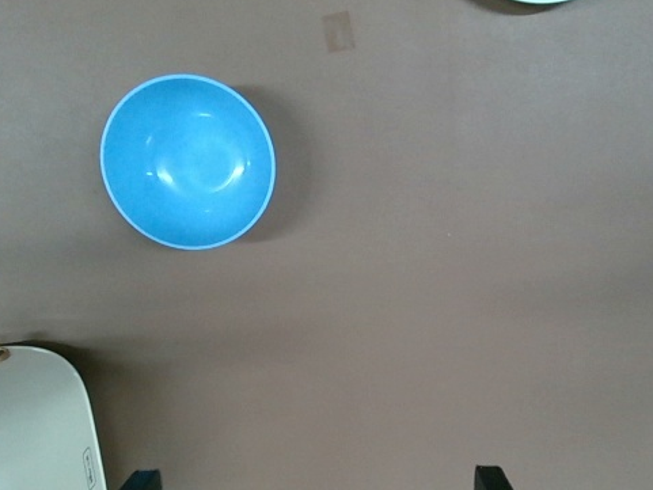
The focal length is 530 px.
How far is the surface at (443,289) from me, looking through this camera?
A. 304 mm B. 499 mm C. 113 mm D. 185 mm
B

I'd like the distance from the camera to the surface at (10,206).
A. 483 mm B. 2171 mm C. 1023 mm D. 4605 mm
A

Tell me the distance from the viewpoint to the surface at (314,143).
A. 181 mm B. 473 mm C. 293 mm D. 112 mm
B

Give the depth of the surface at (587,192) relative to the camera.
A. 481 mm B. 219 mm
A

